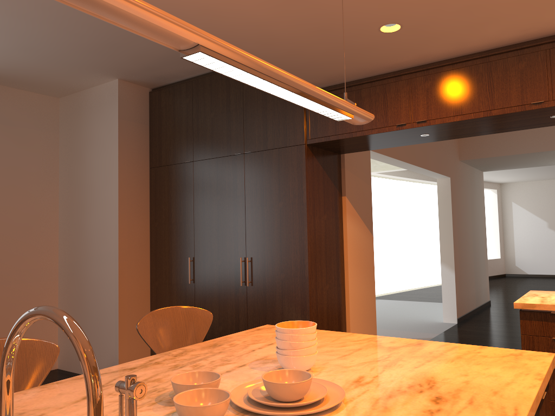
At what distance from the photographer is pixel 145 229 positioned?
5.01 meters

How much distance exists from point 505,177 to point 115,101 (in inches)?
484

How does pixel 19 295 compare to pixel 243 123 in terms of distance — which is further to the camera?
pixel 19 295

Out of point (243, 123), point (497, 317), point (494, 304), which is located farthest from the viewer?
point (494, 304)

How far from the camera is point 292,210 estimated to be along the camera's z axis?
4.04 metres

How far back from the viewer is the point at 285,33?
2916 millimetres

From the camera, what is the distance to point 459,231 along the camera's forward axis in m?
7.76

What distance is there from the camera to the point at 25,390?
1.44 metres

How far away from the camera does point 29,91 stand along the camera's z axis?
5165 millimetres

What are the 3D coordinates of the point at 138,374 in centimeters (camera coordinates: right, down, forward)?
(-46, 55, 158)

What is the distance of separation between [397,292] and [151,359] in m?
10.5

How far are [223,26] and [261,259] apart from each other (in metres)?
2.07

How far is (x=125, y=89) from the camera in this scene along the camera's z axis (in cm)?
490

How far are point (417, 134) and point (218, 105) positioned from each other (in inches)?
74.7

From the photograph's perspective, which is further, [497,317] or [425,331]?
[497,317]

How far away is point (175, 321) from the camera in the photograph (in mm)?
2222

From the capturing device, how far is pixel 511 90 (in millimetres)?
3132

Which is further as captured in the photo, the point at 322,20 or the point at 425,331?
the point at 425,331

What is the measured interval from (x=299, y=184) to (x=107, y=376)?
2661mm

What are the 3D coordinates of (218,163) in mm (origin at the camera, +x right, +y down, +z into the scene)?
(-555, -422, 4537)

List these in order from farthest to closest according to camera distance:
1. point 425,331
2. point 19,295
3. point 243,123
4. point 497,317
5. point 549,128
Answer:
point 497,317 → point 549,128 → point 425,331 → point 19,295 → point 243,123

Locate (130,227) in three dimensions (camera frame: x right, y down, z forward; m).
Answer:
(-1.49, 0.20, 4.85)

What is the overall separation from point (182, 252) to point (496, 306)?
6711 millimetres
